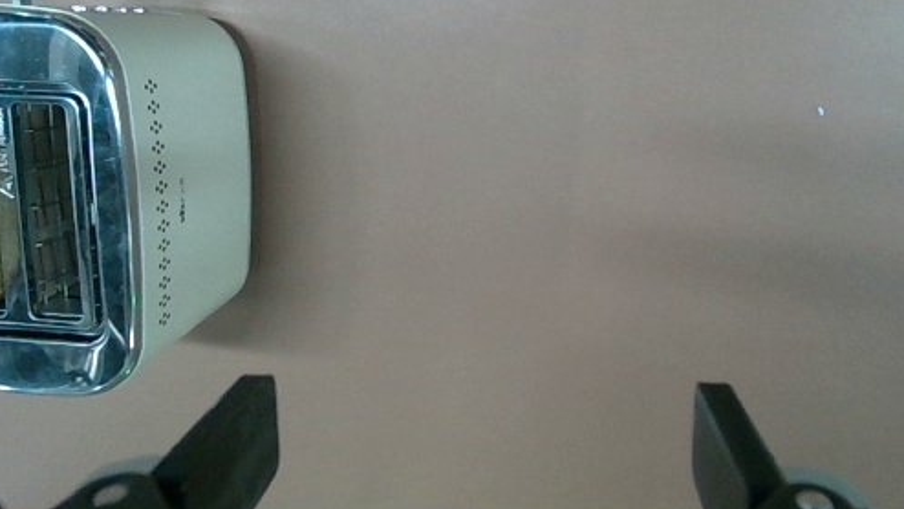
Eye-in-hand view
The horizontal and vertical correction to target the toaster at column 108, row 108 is 24.5 cm left and 6.5 cm up.
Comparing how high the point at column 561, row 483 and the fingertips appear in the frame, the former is lower.
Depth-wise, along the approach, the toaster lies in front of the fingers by 26.7 cm.
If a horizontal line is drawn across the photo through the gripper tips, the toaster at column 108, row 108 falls above it.
